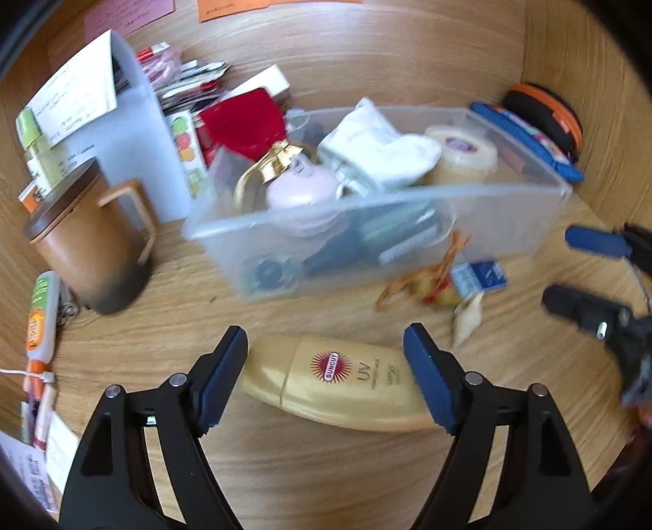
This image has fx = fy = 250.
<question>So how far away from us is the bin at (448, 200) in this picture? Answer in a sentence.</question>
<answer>In this image, the depth of the bin at (448, 200) is roughly 113 mm.</answer>
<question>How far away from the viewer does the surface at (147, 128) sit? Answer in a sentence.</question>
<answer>Judging by eye, the surface at (147, 128) is 161 mm from the camera.</answer>
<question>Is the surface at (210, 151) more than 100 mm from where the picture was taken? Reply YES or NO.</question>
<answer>YES</answer>
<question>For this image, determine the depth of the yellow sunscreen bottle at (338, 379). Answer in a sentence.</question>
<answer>The distance from the camera to the yellow sunscreen bottle at (338, 379) is 103 mm.</answer>
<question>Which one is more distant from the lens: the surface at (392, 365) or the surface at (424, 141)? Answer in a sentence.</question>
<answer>Comparing the surface at (424, 141) and the surface at (392, 365), the more distant object is the surface at (424, 141).</answer>
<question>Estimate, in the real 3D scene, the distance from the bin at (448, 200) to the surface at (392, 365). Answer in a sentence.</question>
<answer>Measured in 3D, the distance from the bin at (448, 200) to the surface at (392, 365) is 85 mm.</answer>
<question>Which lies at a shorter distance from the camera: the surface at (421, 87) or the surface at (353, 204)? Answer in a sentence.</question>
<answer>Of the surface at (421, 87) and the surface at (353, 204), the lower depth value goes to the surface at (353, 204).</answer>
